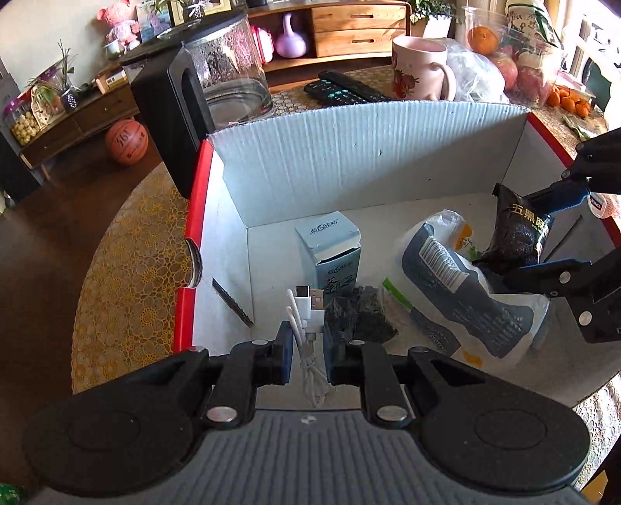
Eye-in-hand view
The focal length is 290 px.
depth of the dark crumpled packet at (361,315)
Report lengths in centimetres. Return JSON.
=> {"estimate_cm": 19.4}
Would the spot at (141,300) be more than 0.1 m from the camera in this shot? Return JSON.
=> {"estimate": true}
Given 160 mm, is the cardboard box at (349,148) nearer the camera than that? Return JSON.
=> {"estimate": false}
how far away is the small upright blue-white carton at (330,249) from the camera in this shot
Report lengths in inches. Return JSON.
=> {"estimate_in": 6.3}
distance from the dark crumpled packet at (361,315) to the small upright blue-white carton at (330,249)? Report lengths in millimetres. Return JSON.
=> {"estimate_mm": 61}
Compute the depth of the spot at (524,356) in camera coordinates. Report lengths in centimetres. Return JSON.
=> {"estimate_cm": 17.6}
